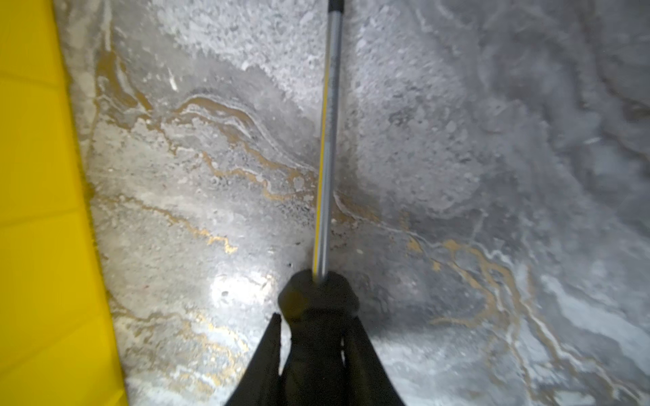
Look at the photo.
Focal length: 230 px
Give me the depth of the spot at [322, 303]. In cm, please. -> approximately 8.0cm
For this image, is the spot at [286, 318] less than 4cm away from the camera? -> no
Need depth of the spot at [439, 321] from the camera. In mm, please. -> approximately 102mm
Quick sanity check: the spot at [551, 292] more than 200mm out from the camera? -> no
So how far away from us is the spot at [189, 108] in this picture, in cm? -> approximately 9.5cm
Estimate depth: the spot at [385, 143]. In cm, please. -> approximately 9.2cm
